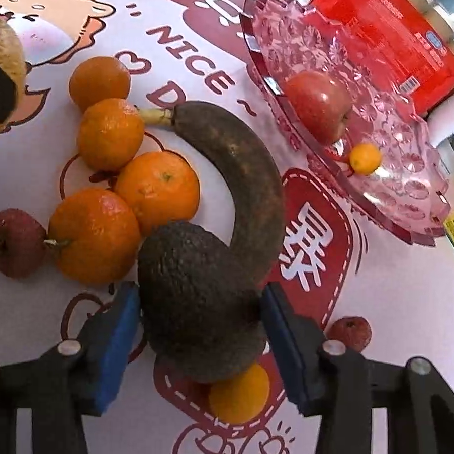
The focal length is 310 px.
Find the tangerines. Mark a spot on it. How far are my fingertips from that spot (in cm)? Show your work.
Where the fingertips would meet: pixel (203, 293), depth ≈ 12.9 cm
Tangerines: pixel (97, 235), depth ≈ 12.4 cm
Forward = object depth - fingertip depth = 12.4 - 12.9 = -0.5 cm
Right of the fingertips ≈ -4.4 cm
Down from the fingertips ≈ -2.5 cm
Straight-line distance = sqrt(forward^2 + right^2 + down^2) = sqrt((-0.5)^2 + (-4.4)^2 + (-2.5)^2) = 5.1 cm
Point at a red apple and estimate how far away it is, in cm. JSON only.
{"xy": [318, 104], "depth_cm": 21.7}
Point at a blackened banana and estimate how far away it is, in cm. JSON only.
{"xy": [240, 174], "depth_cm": 19.2}
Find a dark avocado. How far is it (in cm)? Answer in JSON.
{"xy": [200, 305], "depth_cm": 11.3}
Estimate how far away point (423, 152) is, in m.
0.28
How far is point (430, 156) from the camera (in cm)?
27.9
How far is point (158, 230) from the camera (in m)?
0.13
